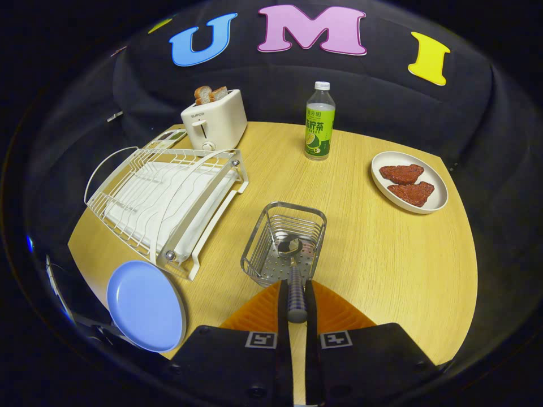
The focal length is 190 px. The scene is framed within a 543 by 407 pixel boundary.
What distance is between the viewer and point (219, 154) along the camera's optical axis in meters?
0.327

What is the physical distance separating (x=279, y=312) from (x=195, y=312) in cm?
21.0

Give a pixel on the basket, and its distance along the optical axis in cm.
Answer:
(283,243), 27.7 cm

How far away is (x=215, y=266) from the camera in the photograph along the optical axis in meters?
0.269

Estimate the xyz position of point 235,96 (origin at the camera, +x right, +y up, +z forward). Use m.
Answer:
(-0.112, 0.335, 0.421)

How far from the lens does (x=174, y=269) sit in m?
0.270

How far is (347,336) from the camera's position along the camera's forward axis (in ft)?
0.184

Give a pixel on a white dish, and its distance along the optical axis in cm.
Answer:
(435, 195), 30.1 cm

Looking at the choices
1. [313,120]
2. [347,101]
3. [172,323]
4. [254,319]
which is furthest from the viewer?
[347,101]

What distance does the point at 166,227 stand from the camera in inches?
12.96

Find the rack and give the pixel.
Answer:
[164, 198]

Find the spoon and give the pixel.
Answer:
[294,265]

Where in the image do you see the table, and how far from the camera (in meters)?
[384, 248], 0.255 meters

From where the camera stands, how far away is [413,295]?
0.189 m

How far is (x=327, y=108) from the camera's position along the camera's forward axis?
307 mm

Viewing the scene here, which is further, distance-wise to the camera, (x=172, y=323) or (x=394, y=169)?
(x=394, y=169)

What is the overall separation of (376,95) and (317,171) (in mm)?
411

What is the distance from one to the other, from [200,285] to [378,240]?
11.87 inches

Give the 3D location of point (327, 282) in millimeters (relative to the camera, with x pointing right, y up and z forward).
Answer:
(77, -130, 233)

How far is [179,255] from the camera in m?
0.271

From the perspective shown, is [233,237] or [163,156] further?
[163,156]

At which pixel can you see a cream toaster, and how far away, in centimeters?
(214, 120), 37.7 centimeters

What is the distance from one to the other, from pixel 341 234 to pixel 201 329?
267 mm
